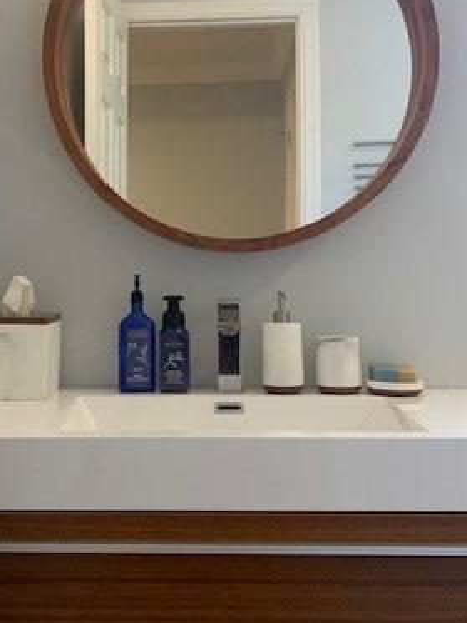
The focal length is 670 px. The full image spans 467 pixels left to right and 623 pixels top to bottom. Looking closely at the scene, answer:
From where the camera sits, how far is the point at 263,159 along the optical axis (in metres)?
1.26

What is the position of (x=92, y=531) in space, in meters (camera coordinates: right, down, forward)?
(-0.18, 0.28, 0.89)

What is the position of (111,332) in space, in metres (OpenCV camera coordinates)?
(-0.24, 0.04, 1.31)

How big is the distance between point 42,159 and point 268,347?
573mm

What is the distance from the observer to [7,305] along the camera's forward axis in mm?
1168

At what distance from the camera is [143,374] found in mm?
1240

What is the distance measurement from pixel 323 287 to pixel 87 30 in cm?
69

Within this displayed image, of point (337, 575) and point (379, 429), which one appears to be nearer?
point (337, 575)

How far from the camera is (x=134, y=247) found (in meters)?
1.29

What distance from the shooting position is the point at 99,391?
1.27m

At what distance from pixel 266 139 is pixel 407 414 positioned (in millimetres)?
548

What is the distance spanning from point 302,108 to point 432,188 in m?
0.30

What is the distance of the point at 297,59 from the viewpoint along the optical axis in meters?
1.25

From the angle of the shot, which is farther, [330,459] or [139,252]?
[139,252]

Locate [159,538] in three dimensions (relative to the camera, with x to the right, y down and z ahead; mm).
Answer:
(-98, 291, 896)

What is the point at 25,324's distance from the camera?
1135mm

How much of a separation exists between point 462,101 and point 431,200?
203mm

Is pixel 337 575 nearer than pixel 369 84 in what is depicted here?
Yes

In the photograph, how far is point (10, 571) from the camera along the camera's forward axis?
890 mm

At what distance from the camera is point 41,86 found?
1.27 m
